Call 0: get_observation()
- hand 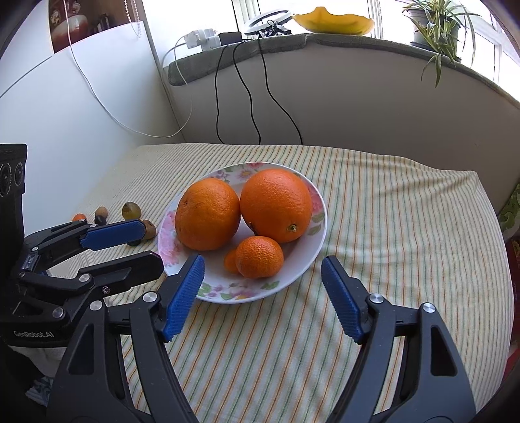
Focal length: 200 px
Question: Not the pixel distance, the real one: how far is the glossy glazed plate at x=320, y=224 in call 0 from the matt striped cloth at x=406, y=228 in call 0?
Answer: About 11.3 cm, straight-line.

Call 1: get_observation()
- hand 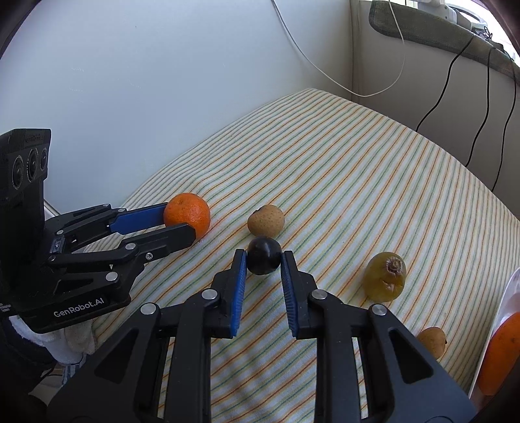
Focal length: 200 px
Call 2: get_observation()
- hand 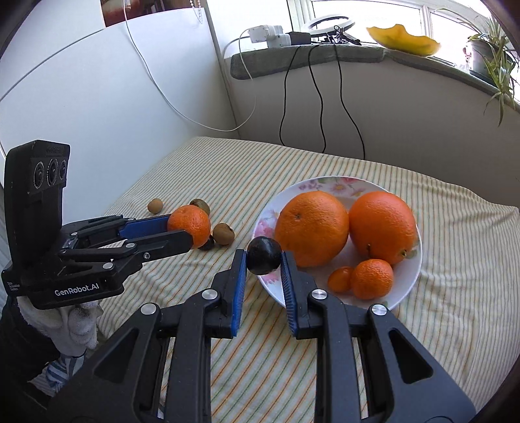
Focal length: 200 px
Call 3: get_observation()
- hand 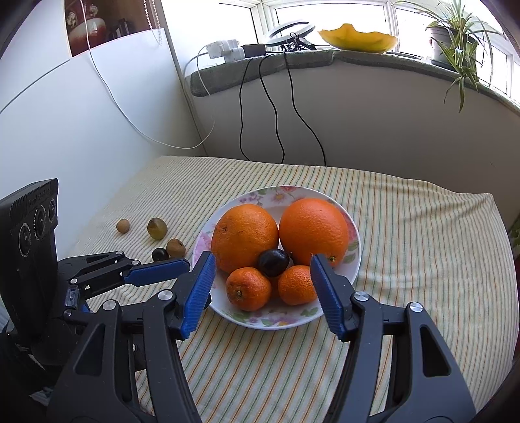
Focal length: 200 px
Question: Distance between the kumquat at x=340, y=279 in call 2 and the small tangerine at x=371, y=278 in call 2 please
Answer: Somewhere around 3.6 cm.

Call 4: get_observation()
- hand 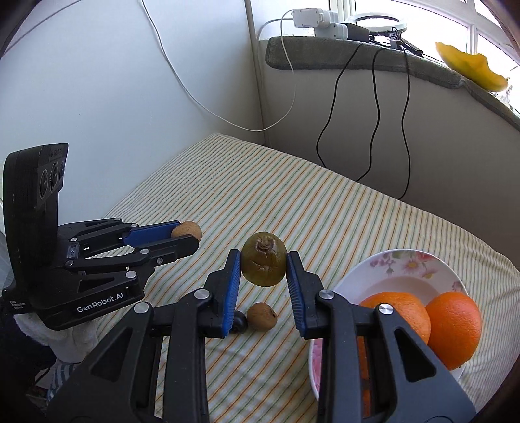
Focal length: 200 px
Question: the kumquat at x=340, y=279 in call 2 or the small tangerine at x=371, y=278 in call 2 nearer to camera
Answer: The small tangerine is closer.

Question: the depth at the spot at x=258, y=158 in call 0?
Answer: That's 32.5 cm.

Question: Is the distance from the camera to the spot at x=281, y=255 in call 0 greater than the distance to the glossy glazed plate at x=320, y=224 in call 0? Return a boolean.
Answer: false

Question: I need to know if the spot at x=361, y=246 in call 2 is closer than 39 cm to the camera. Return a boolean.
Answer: true

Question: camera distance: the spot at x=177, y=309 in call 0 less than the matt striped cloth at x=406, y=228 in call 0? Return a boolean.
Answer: true

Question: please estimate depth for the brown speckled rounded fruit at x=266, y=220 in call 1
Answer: That's 14.5 cm.

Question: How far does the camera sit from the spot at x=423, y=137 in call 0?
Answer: About 33.9 cm.

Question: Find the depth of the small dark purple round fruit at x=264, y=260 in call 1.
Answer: That's 11.5 cm.

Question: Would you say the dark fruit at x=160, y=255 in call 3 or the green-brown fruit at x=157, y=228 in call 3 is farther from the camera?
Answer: The green-brown fruit is further.

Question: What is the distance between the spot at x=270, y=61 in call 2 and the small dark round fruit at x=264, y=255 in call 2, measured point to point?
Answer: I get 49.9 cm.

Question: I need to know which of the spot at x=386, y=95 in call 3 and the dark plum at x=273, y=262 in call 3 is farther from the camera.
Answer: The farther one is the spot at x=386, y=95 in call 3.

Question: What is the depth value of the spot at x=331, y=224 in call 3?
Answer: Roughly 16.1 cm.

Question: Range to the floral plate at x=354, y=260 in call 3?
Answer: Somewhere near 17.1 cm.

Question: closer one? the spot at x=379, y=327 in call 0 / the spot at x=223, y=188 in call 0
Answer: The spot at x=379, y=327 in call 0 is the nearer one.

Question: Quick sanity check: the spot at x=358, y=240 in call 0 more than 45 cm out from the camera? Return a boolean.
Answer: false

